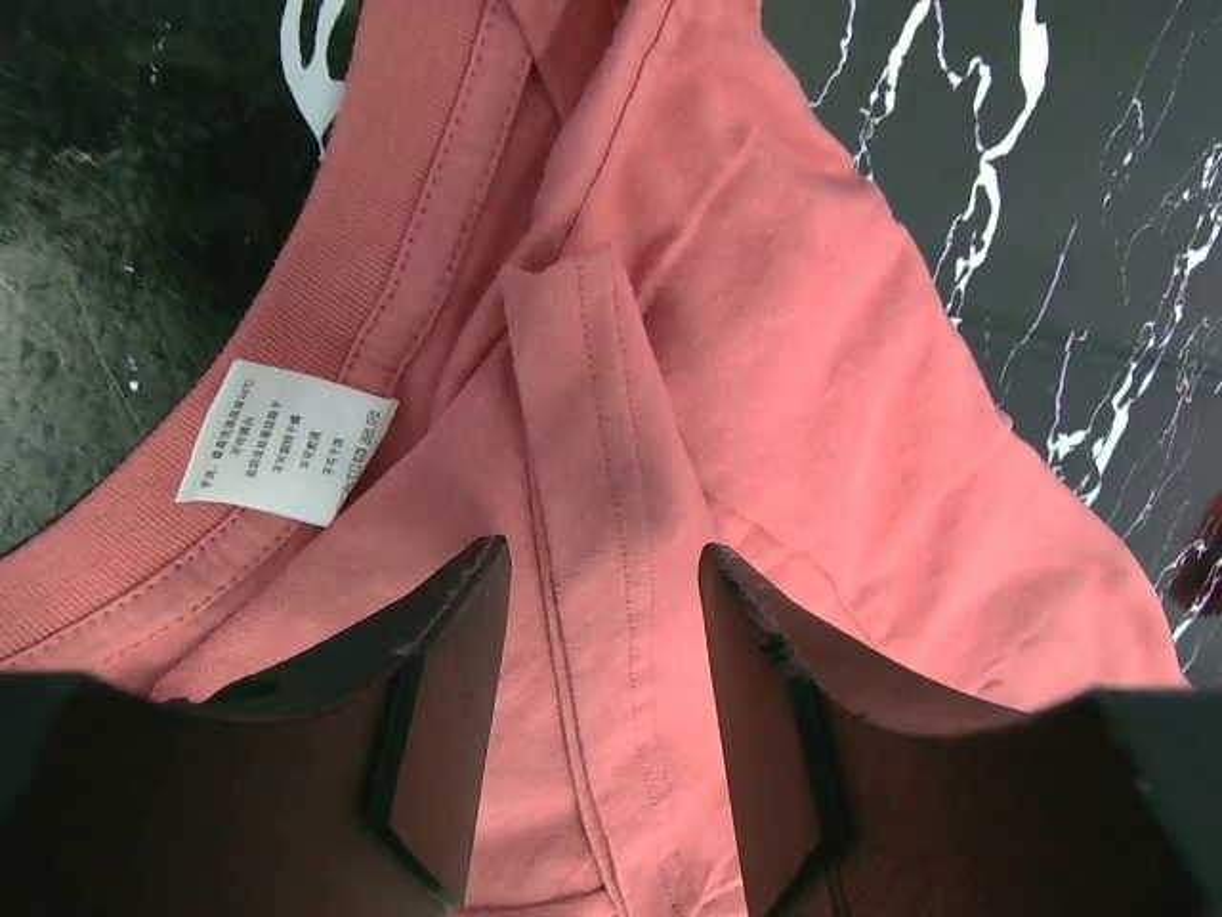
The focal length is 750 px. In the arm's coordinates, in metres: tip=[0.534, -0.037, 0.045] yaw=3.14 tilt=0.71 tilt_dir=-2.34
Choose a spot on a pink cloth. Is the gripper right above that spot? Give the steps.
Pink cloth: pixel (659, 335)
Where the gripper would land: (586, 546)
Offset right in the image: about 0.019 m
Offset up in the image: about 0.042 m
Image right, in the arm's axes = (cos(yaw), sin(yaw)) = (cos(3.14), sin(3.14)) = (-1.000, 0.002)
Image up, in the arm's axes = (-sin(yaw), cos(yaw)) = (-0.002, -1.000)
Move = offset right * image right + offset up * image up = 0.019 * (-1.000, 0.002) + 0.042 * (-0.002, -1.000) = (-0.019, -0.042) m
New position = tip + move = (0.534, -0.037) + (-0.019, -0.042) = (0.515, -0.079) m
Distance to move = sqrt((-0.019)^2 + (-0.042)^2) = 0.046 m
Lined up (within 0.02 m)? 0.046 >= 0.02, so no
